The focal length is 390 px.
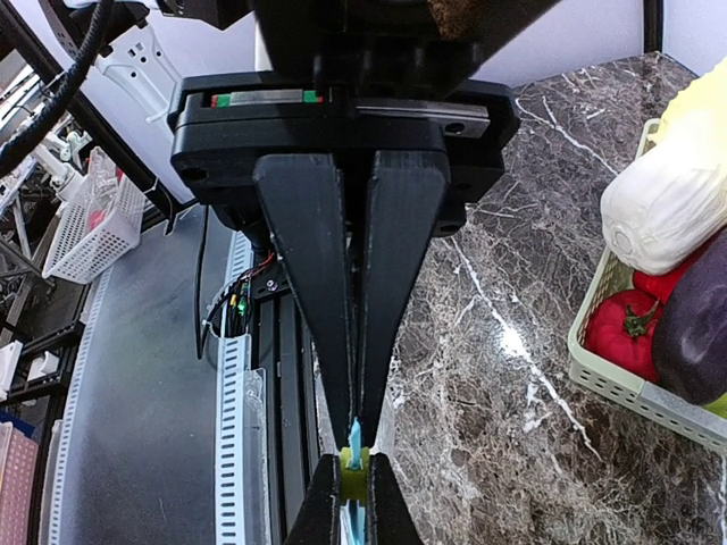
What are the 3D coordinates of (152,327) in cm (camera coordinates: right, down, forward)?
(-30.9, 8.4, 54.5)

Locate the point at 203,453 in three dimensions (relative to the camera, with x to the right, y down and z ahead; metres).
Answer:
(-0.168, 0.203, 0.386)

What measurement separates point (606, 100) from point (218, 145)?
0.60 meters

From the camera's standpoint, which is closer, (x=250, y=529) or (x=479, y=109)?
(x=479, y=109)

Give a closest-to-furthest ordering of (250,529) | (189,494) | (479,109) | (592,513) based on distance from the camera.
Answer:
1. (479,109)
2. (592,513)
3. (250,529)
4. (189,494)

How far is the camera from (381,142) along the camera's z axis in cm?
9.0

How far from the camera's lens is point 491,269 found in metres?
0.39

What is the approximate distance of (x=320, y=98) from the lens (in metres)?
0.09

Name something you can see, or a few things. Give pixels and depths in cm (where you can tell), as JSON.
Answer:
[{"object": "pale green basket", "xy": [636, 385], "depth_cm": 19.9}, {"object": "cabbage", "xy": [670, 193], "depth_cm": 19.0}, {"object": "blue strip", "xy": [354, 441], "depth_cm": 9.2}, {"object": "dark eggplant", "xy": [695, 324]}]

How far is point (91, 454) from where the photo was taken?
44.6 cm

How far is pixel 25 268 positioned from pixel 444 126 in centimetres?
369.1

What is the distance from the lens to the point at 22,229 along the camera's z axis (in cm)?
258.1

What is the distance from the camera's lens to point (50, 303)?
2538 millimetres

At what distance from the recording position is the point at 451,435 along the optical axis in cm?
30.9

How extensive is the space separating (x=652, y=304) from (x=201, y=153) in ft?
1.00

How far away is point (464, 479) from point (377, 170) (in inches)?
11.31

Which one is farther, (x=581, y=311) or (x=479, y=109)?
(x=581, y=311)

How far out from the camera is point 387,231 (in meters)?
0.09
